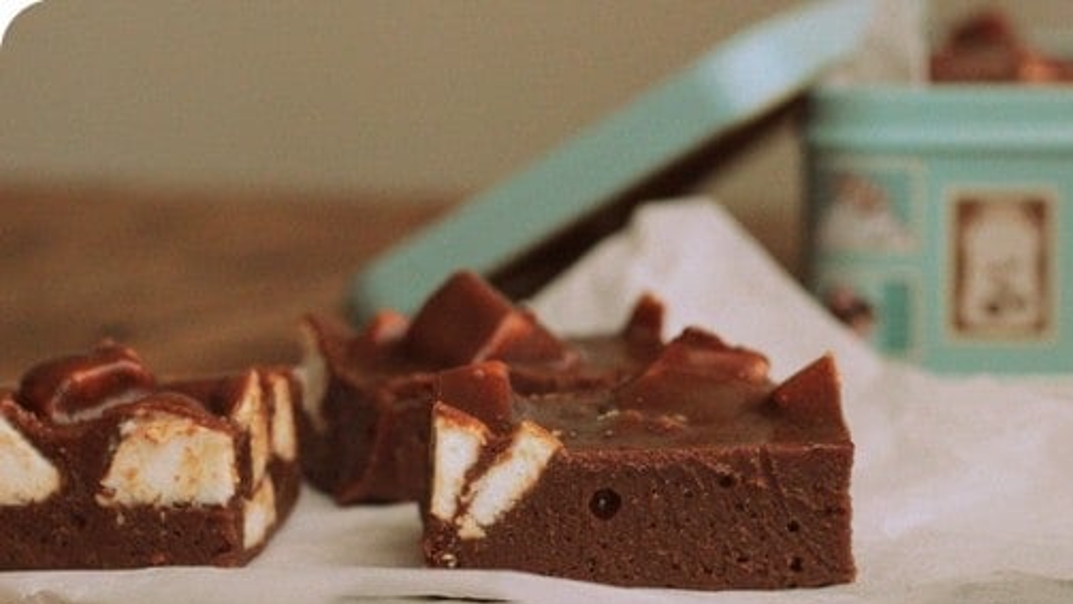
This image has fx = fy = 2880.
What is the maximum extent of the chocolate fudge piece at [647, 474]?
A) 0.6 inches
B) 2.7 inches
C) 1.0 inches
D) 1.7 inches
D)
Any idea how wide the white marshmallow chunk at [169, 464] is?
0.5 inches
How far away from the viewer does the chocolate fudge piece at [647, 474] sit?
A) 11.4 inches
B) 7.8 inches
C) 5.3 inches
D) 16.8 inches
A)
